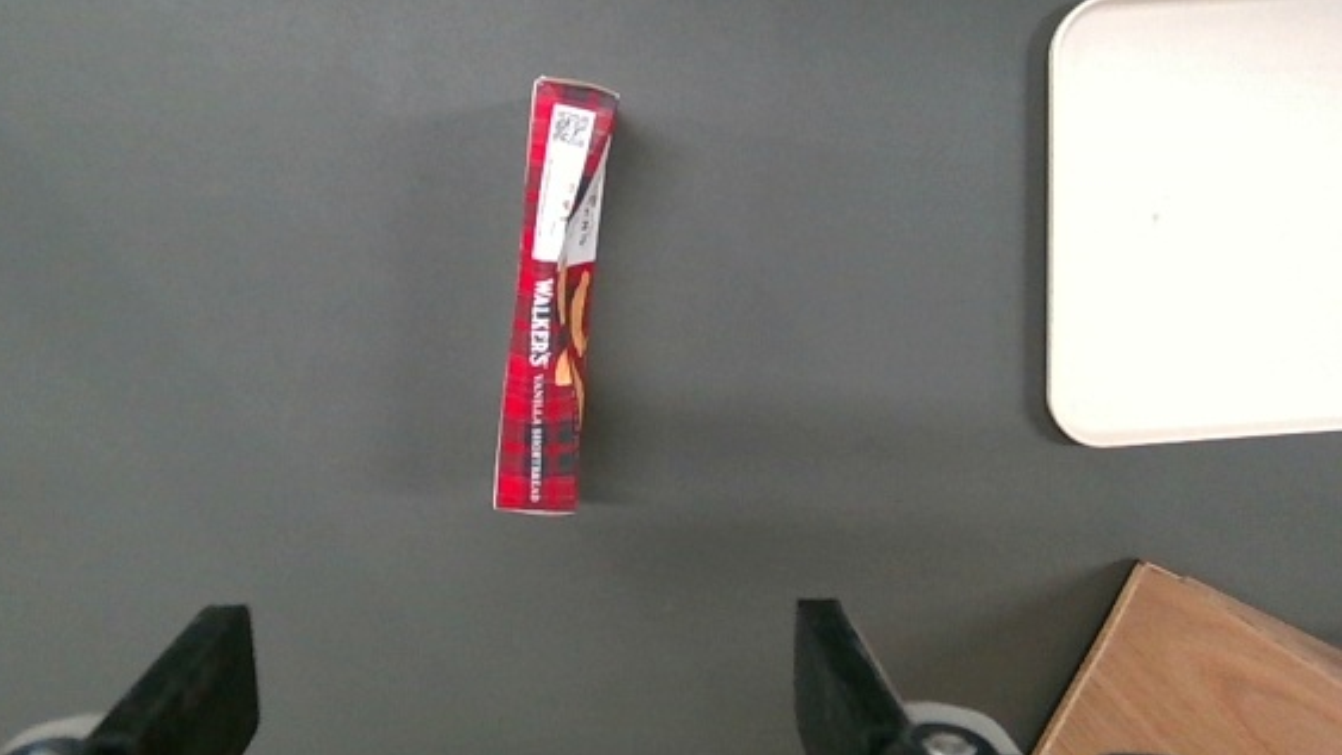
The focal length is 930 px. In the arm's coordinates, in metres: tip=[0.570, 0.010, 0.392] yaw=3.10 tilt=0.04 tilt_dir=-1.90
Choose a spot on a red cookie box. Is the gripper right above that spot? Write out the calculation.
Red cookie box: pixel (563, 298)
Where the gripper would land: (549, 350)
Offset right in the image ≈ 0.007 m
Offset up in the image ≈ 0.023 m
Image right, in the arm's axes = (cos(yaw), sin(yaw)) = (cos(3.10), sin(3.10)) = (-0.999, 0.042)
Image up, in the arm's axes = (-sin(yaw), cos(yaw)) = (-0.042, -0.999)
Move = offset right × image right + offset up × image up = 0.007 × (-0.999, 0.042) + 0.023 × (-0.042, -0.999) = (-0.008, -0.023) m
Goal = tip + move = (0.570, 0.010) + (-0.008, -0.023) = (0.562, -0.013) m
Length of the move = √((-0.008)² + (-0.023)²) = 0.024 m
Lined up (within 0.02 m)? 0.024 ≥ 0.02, so no
